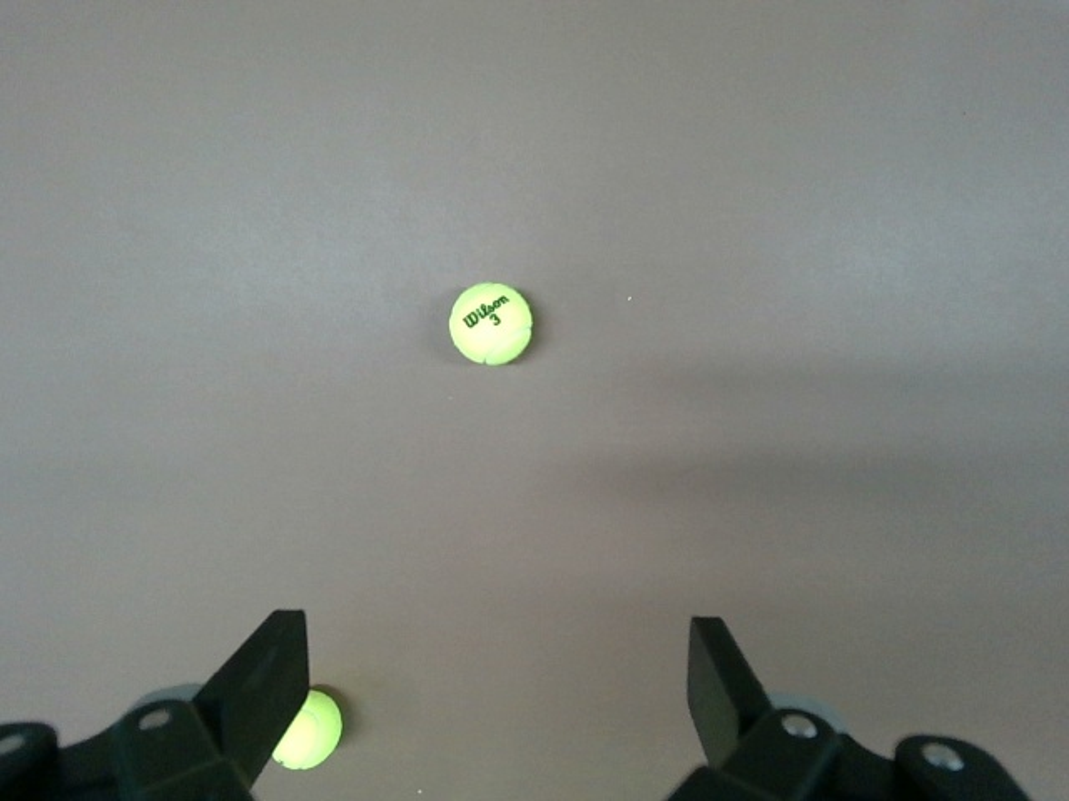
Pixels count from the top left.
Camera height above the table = 58.6 centimetres
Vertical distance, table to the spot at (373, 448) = 0.0 centimetres
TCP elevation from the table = 43.3 centimetres
